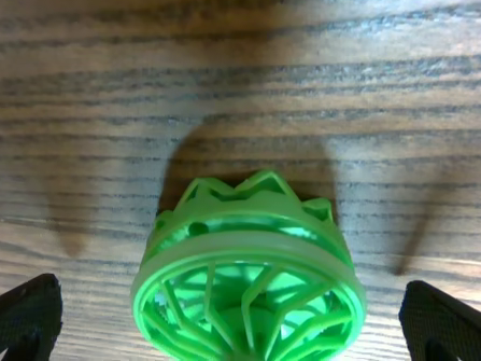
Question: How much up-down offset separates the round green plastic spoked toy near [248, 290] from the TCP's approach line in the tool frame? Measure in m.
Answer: 0.020 m up

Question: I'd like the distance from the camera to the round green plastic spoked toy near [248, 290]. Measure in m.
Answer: 0.069 m

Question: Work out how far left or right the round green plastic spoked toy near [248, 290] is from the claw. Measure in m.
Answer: 0.004 m to the right

